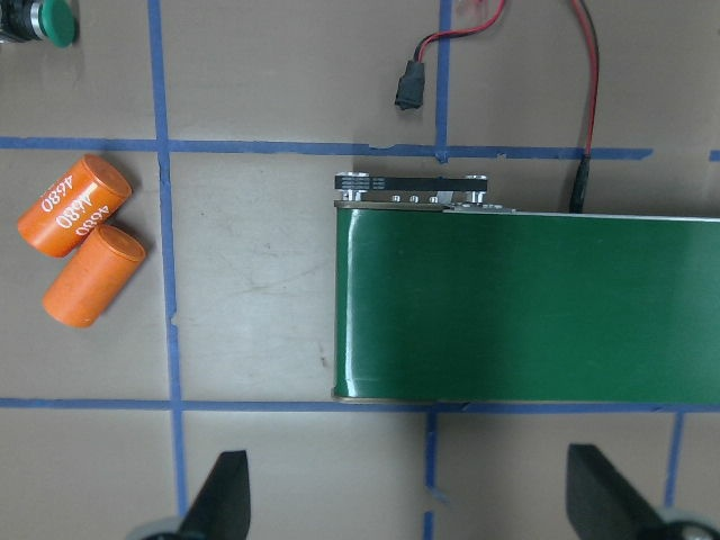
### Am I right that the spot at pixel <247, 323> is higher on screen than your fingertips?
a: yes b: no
a

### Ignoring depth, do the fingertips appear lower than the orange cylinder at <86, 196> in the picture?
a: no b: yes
b

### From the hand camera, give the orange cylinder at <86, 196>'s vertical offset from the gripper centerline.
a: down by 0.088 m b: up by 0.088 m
b

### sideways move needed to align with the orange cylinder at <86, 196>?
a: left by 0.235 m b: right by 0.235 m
a

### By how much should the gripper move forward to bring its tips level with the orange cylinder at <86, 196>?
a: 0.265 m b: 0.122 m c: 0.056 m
a

